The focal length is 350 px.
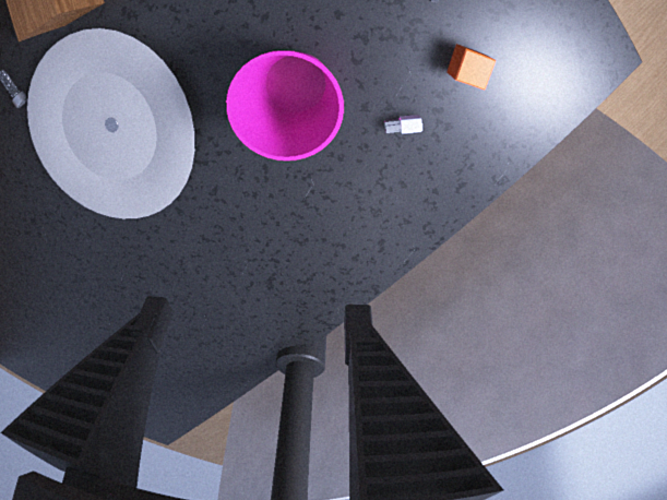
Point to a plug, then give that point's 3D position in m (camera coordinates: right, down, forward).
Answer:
(404, 125), at (0.068, -0.120, 0.319)

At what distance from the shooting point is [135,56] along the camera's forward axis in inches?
10.55

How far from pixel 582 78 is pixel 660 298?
322mm

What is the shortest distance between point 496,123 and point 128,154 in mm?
406

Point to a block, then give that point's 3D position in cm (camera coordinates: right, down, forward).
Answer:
(471,67), at (11.9, -15.8, 26.1)

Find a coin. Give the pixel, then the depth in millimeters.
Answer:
[111,125], 322 millimeters

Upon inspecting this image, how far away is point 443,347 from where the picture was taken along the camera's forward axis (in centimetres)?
67.1

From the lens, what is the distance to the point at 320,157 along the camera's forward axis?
361mm

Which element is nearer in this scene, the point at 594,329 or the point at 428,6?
the point at 428,6

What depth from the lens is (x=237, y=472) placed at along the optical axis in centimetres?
112.1

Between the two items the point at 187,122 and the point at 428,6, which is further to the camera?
the point at 187,122

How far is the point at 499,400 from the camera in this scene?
503 mm

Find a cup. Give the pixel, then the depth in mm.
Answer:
(285, 105), 318 mm

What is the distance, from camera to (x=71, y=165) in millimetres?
350

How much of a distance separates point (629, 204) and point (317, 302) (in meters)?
0.54

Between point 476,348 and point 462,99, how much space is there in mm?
461

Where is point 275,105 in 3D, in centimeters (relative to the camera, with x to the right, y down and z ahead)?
(-5.6, -13.9, 31.7)

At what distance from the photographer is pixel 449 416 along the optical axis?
570 millimetres

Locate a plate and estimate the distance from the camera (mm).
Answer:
(80, 134), 328 mm

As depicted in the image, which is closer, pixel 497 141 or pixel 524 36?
pixel 524 36

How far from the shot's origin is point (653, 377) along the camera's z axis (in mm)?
305

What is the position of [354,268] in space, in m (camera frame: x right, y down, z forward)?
(0.027, 0.024, 0.466)
